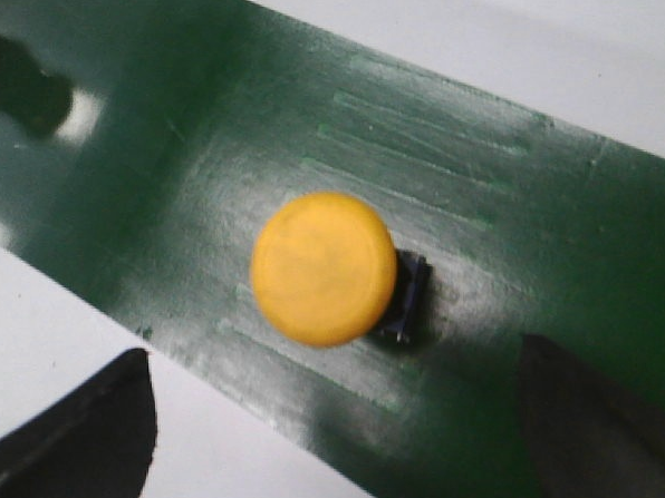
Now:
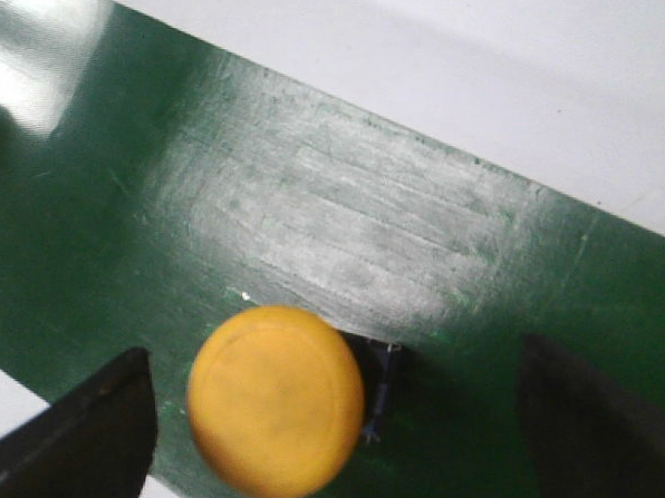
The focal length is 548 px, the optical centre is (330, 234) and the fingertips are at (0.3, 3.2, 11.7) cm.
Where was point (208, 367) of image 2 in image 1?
[268, 240]
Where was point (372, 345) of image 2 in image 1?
[403, 254]
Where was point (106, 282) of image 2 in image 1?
[166, 216]
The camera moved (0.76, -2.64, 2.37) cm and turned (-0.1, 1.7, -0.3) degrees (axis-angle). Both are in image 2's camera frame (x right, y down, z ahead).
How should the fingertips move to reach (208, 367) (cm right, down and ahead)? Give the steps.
Same point in image 1: (268, 240)
Lens distortion: small
Without the rotation = (268, 240) rotated by (0.1, -1.7, 0.3) degrees = (251, 239)
Disparity in y = 239 - 367 = -128 px
Pixels from centre = 239 - 234 = 5 px
Depth = (focal length * move down - pixels from centre * move ahead) / disparity = (548 * (-2.64) - 5 * 2.37) / (-128) = (-1446.72 - 11.85) / (-128) = -1458.57 / (-128) = 11.4 cm
Right of the camera = (x - centre x) * depth / focal length = (208 - 330) * 11.4 / 548 = -2.5 cm
Down from the camera = (y - centre y) * depth / focal length = (367 - 234) * 11.4 / 548 = 2.8 cm
Offset = (right, down, depth) - fingertips = (-2.5, 2.8, 11.4) - (0.3, 3.2, 11.7) = (-2.8, -0.4, -0.3) cm
Would the fingertips close on that exact spot? maybe
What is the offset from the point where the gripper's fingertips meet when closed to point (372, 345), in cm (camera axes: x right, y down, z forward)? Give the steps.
Same point in image 1: (403, 254)
Lens distortion: small
Without the rotation = (403, 254) rotated by (0.1, -1.7, 0.3) degrees = (386, 253)
Disparity in y = 253 - 345 = -92 px
Pixels from centre = 253 - 234 = 19 px
Depth = (focal length * move down - pixels from centre * move ahead) / disparity = (548 * (-2.64) - 19 * 2.37) / (-92) = (-1446.72 - 45.03) / (-92) = -1491.75 / (-92) = 16.2 cm
Right of the camera = (x - centre x) * depth / focal length = (372 - 330) * 16.2 / 548 = 1.2 cm
Down from the camera = (y - centre y) * depth / focal length = (345 - 234) * 16.2 / 548 = 3.3 cm
Offset = (right, down, depth) - fingertips = (1.2, 3.3, 16.2) - (0.3, 3.2, 11.7) = (0.9, 0.1, 4.5) cm
Would the fingertips close on that exact spot? no
